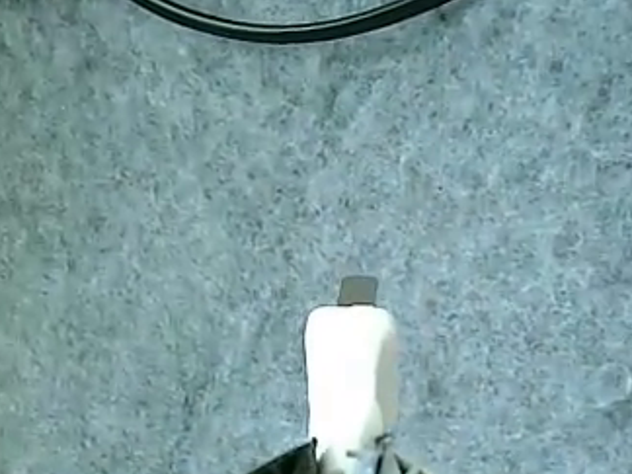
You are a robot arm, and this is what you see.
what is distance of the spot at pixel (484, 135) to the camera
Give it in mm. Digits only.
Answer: 205
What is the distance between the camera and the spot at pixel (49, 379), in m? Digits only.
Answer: 0.283
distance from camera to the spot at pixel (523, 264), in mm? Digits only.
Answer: 206
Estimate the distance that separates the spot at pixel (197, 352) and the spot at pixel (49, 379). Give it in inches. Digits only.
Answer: 2.3
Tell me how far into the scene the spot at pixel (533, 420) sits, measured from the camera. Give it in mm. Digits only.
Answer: 213
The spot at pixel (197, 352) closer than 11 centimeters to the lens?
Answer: Nope.
